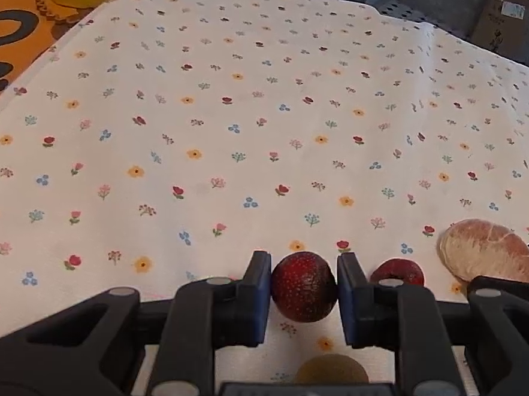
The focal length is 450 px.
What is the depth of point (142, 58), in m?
0.277
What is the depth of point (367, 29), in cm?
43.0
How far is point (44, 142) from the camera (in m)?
0.214
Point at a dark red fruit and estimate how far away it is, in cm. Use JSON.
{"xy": [395, 266], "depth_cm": 19.5}
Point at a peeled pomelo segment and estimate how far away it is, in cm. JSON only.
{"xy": [472, 247], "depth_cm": 22.4}
